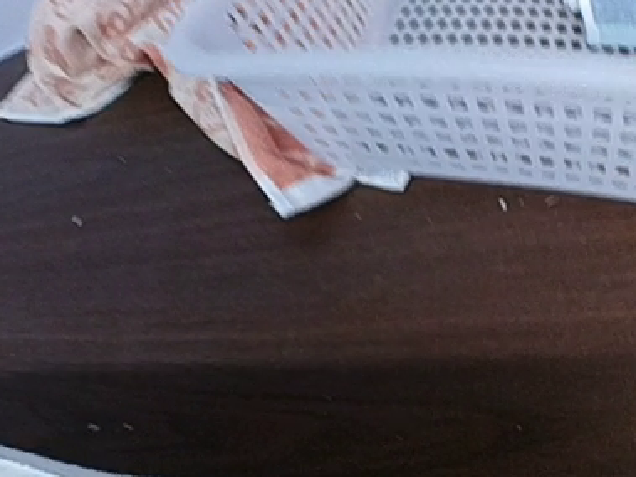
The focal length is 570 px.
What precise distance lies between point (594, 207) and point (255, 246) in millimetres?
170

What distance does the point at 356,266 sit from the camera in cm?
26.7

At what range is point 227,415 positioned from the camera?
0.796 ft

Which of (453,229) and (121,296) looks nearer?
(453,229)

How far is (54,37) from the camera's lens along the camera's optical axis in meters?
0.409

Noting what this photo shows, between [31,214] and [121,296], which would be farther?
[31,214]

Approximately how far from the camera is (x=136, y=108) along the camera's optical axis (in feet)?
1.342

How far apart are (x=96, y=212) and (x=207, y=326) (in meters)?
0.135

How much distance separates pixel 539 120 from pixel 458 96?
0.031 meters

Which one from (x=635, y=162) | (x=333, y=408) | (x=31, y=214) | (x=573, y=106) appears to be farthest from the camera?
(x=31, y=214)

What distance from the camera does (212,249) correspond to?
0.302 meters

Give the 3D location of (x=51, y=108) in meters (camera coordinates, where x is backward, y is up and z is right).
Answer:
(-0.451, 0.116, -0.231)

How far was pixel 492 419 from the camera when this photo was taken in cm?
20.7

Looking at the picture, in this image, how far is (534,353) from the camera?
0.216 meters

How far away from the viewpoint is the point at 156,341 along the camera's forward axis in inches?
10.95

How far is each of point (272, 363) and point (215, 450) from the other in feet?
0.154

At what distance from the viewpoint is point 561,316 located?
0.726ft

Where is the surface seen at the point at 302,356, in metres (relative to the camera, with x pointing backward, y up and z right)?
(-0.248, -0.052, -0.007)

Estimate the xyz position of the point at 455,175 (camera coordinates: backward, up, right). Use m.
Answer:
(-0.264, 0.030, 0.065)

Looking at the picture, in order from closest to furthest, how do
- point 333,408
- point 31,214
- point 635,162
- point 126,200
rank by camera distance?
point 635,162, point 333,408, point 126,200, point 31,214

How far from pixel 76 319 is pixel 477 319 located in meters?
0.219

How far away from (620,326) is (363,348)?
0.110 meters

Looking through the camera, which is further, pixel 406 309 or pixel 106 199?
pixel 106 199
